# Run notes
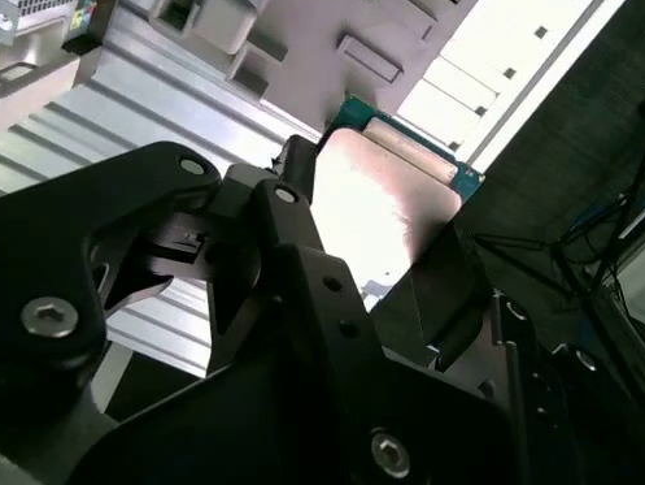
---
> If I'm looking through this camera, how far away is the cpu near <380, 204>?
roughly 14.4cm
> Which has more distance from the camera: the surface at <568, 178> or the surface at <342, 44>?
the surface at <568, 178>
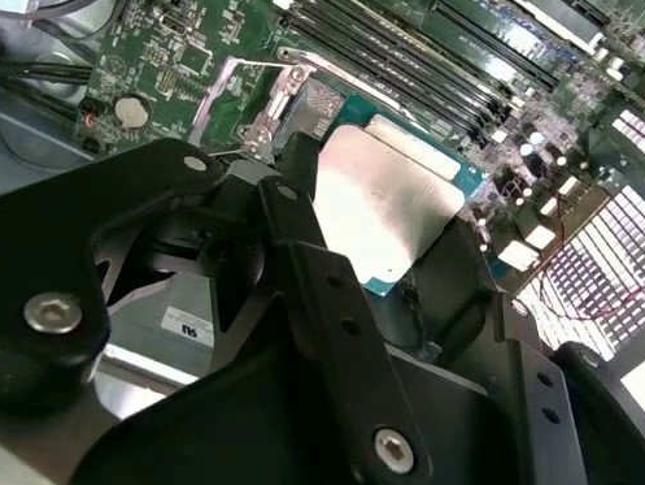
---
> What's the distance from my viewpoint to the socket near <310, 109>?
roughly 31.8cm
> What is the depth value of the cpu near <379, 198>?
roughly 14.4cm
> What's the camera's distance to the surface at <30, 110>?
roughly 34.1cm
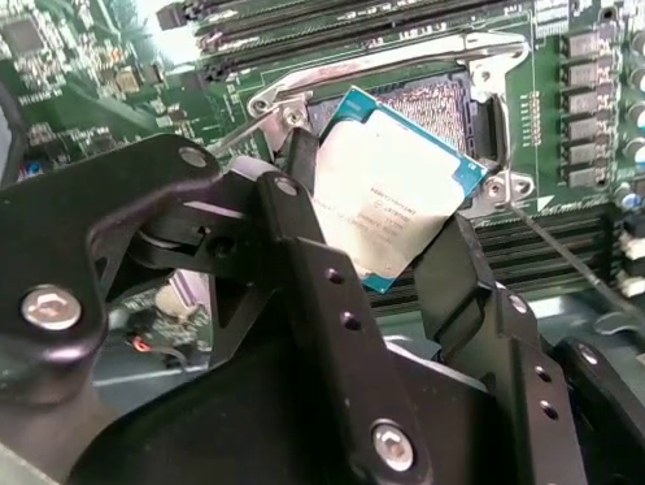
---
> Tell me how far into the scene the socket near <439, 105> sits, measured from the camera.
roughly 18.8cm
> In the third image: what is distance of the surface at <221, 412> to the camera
roughly 6.4cm
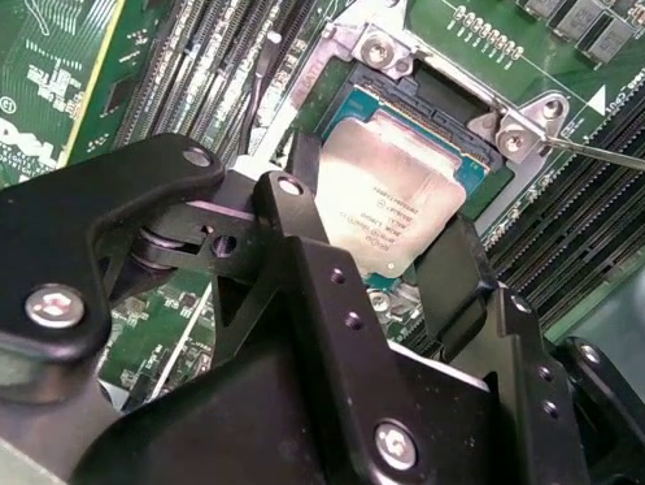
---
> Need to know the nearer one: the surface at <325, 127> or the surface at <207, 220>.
the surface at <207, 220>
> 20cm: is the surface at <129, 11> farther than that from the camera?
no
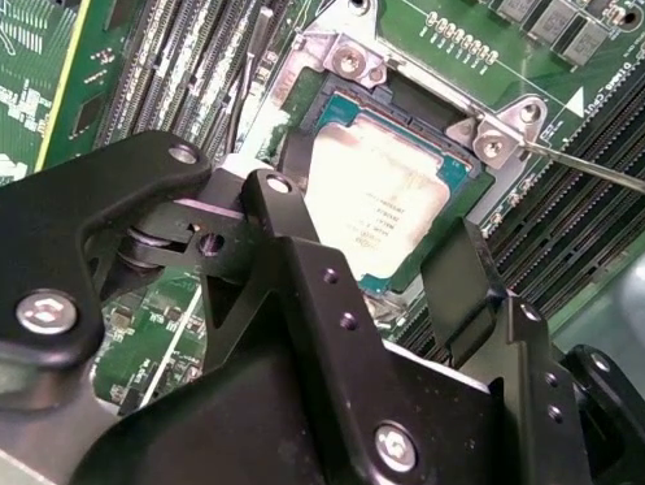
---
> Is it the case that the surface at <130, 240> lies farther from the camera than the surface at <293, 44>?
no
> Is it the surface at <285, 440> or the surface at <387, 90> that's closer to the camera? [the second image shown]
the surface at <285, 440>
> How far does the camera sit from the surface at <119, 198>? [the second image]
roughly 8.6cm
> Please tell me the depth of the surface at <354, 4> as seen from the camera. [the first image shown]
roughly 40.7cm
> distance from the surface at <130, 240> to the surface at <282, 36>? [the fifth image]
roughly 7.0cm
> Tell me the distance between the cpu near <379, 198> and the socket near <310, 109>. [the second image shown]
roughly 18.8cm
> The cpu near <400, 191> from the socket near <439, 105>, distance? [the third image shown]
roughly 6.1cm
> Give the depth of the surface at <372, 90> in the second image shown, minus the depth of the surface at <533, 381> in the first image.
22.3cm
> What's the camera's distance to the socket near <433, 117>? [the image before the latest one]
roughly 14.6cm
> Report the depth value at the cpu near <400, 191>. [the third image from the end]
roughly 14.4cm
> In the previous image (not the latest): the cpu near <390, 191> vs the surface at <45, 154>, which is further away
the surface at <45, 154>
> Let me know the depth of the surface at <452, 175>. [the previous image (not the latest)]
roughly 14.4cm
